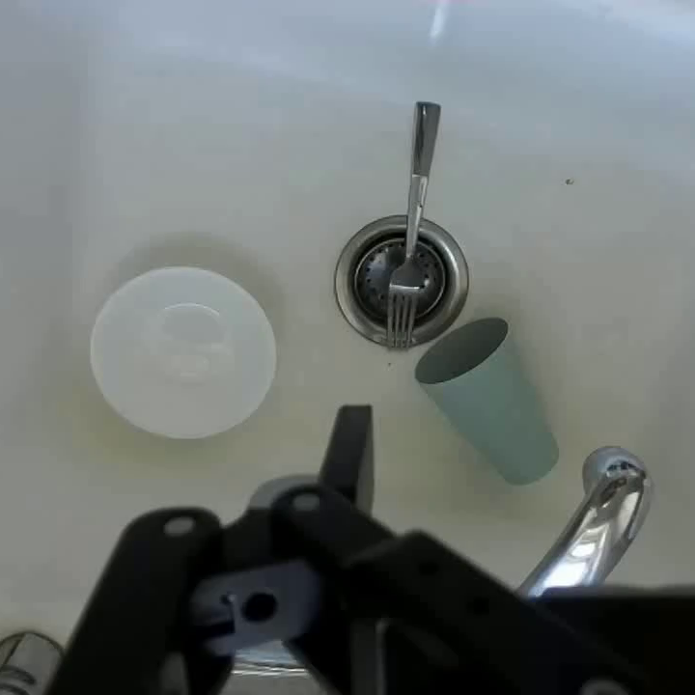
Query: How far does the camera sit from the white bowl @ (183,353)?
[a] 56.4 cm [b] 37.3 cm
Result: a
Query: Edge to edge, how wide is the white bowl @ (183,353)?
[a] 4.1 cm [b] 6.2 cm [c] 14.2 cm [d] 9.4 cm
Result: c
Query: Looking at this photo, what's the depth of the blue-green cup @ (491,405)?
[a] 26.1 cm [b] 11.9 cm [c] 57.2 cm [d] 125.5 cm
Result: c
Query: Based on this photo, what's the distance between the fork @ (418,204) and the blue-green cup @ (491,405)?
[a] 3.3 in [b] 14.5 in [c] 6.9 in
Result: c
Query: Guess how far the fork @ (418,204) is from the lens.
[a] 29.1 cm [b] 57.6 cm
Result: b
